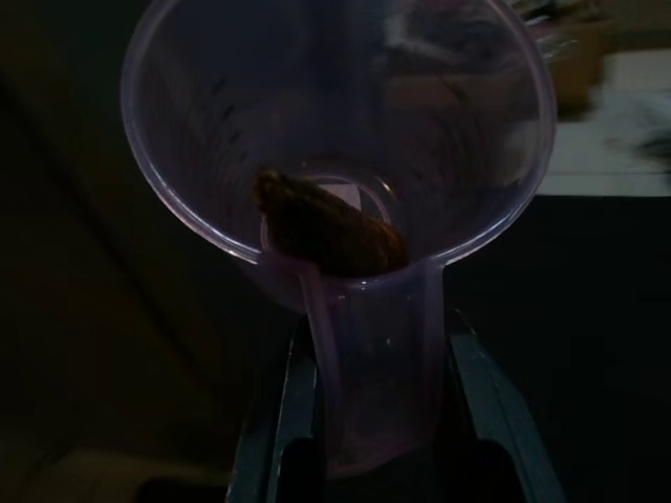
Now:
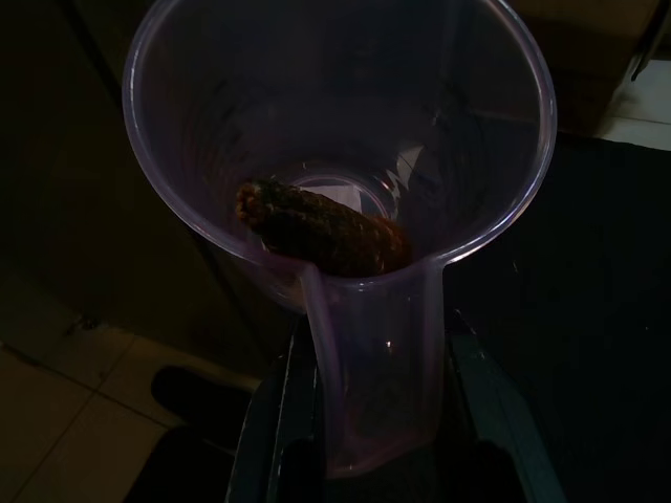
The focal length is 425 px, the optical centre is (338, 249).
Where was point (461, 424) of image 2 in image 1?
on the gripper
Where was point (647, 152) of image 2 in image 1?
[540, 202]
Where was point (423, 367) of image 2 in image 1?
on the gripper
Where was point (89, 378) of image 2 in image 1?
out of view
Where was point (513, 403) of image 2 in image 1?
on the gripper
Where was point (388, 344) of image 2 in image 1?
moved
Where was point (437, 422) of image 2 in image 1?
on the gripper
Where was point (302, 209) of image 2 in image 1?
moved
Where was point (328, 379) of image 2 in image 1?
on the gripper
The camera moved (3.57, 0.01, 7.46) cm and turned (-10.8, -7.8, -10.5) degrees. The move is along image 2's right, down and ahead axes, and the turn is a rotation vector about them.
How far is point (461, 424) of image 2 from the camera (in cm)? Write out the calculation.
Same point in image 1: it moves with the camera, so can't triangulate
Depth by eye ≈ 6.9 cm
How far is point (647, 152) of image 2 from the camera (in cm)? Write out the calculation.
Same point in image 1: (540, 202)
Lens distortion: small
With the camera's turn undone = (540, 202) rotated by (10.8, 7.8, 10.5) degrees = (638, 160)
Disparity in x = 638 − 647 = -9 px, too small to triangulate
Depth by eye ≈ 90.5 cm
